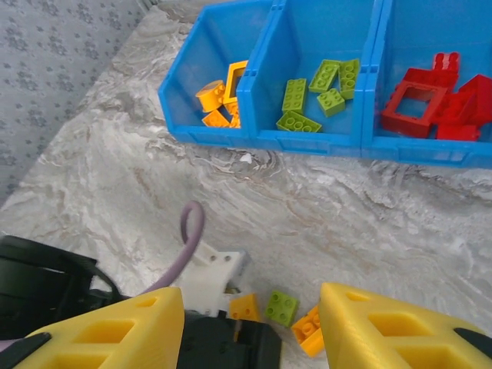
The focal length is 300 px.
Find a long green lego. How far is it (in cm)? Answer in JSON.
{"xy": [294, 98], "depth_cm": 48.0}
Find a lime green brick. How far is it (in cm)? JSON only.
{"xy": [293, 122], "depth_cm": 45.6}
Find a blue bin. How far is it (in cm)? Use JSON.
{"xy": [310, 31], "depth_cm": 49.7}
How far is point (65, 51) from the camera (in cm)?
74.9
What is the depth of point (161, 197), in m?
0.51
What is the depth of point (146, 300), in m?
0.08
